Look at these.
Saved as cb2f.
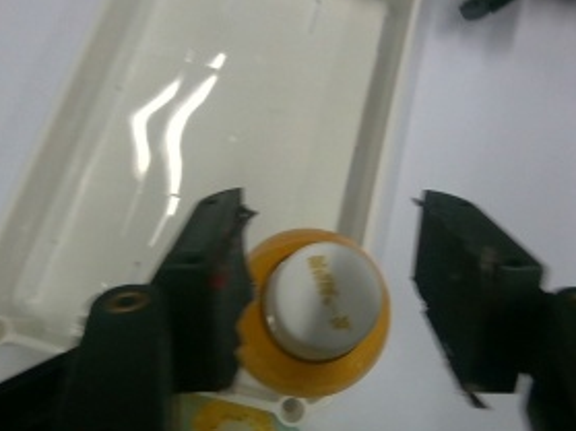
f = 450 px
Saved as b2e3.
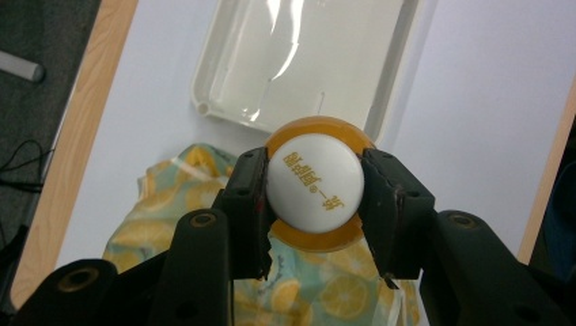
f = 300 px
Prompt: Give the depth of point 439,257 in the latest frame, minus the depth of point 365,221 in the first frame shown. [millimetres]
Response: -208mm

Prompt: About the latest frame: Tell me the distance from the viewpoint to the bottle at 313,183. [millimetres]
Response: About 92mm

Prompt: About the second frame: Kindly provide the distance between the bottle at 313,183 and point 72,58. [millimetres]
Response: About 1432mm

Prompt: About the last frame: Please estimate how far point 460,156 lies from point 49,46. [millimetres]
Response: About 1510mm

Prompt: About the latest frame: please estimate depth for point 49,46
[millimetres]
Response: About 1179mm

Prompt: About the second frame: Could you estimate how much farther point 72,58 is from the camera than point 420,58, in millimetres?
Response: About 845mm

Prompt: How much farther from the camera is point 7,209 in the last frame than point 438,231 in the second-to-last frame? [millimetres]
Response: 1074mm

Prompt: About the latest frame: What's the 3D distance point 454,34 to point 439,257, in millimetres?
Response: About 320mm

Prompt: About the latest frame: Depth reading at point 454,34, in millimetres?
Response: About 306mm

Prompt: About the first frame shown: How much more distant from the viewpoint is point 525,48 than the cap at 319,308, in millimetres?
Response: About 232mm

